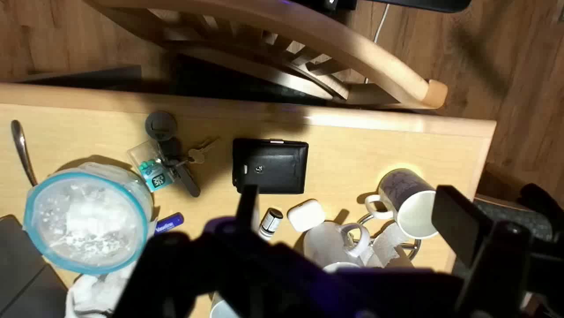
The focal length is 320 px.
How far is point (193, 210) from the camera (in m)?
0.542
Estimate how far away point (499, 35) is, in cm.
136.7
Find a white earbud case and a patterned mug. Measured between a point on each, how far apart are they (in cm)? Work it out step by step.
White earbud case: at (306, 216), depth: about 54.1 cm
Patterned mug: at (403, 199), depth: about 47.4 cm
Gap in the image plane: about 14.2 cm
Depth gap = 54.1 - 47.4 = 6.7 cm
Total distance = sqrt(gap in the image plane^2 + depth gap^2) = sqrt(14.2^2 + 6.7^2) = 15.7 cm
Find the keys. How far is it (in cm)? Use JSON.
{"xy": [196, 155], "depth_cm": 50.9}
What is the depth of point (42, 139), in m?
0.486
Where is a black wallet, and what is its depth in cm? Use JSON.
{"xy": [270, 167], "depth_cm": 50.5}
